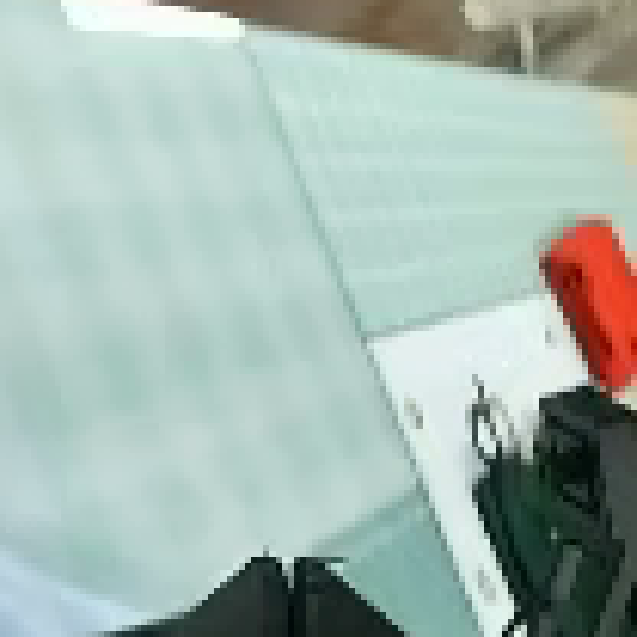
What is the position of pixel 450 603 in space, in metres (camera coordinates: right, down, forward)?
(0.092, 0.199, 1.022)

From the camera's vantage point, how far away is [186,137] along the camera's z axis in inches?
36.84

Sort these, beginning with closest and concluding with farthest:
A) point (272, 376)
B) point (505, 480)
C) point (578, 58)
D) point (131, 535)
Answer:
point (131, 535) → point (272, 376) → point (505, 480) → point (578, 58)

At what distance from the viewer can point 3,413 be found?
0.674 meters

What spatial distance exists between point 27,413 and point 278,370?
0.856 ft

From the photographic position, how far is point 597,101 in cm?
204.8

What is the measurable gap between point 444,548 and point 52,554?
0.437 m

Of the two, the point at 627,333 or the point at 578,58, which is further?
the point at 578,58

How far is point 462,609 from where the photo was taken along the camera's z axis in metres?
1.036

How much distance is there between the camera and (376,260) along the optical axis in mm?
1136

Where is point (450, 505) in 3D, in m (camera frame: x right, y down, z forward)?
(0.097, 0.138, 1.085)

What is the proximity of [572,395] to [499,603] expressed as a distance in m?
0.328

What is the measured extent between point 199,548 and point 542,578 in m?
0.464

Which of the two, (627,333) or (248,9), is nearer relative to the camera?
(627,333)

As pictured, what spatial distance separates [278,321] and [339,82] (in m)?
0.324

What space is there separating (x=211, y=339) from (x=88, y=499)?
0.184 meters

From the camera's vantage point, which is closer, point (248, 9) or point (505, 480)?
point (505, 480)

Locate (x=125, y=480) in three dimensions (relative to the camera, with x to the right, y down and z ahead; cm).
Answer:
(-9.7, 8.2, 73.7)

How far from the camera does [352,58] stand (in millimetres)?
1249

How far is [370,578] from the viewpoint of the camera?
0.929 m

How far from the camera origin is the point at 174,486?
2.537 ft

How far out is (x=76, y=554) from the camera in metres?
0.681

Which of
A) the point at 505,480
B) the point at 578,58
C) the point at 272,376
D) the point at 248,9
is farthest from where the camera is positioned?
the point at 578,58
